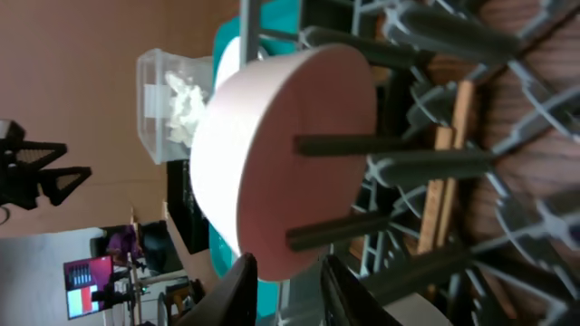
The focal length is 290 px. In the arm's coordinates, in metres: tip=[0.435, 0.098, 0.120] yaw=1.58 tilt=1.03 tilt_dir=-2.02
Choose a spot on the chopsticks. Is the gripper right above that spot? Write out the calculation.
Chopsticks: pixel (433, 206)
Spot straight below the gripper: (470, 221)
Gap right in the image ≈ -0.008 m
Gap up in the image ≈ 0.009 m
Image right, in the arm's axes = (cos(yaw), sin(yaw)) = (cos(1.58), sin(1.58)) = (-0.009, 1.000)
Image up, in the arm's axes = (-sin(yaw), cos(yaw)) = (-1.000, -0.009)
Move = gap right × image right + gap up × image up = -0.008 × (-0.009, 1.000) + 0.009 × (-1.000, -0.009) = (-0.009, -0.008) m
New position = tip + move = (0.435, 0.098) + (-0.009, -0.008) = (0.426, 0.090) m
Length of the move = √((-0.009)² + (-0.008)²) = 0.012 m
Lined up (within 0.02 m)? 0.012 < 0.02, so yes
